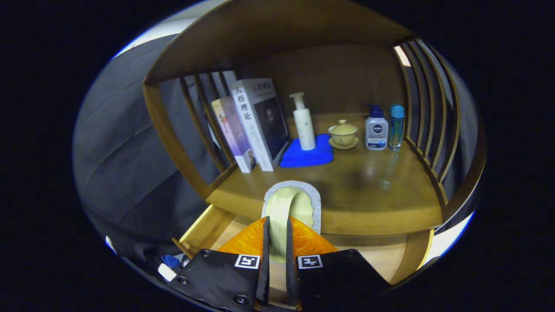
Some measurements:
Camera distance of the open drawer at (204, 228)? approx. 11.6 inches
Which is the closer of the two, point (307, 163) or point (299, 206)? point (299, 206)
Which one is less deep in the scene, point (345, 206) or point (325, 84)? point (345, 206)
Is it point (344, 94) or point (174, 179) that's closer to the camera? point (344, 94)
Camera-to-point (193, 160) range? approx. 29.9 inches
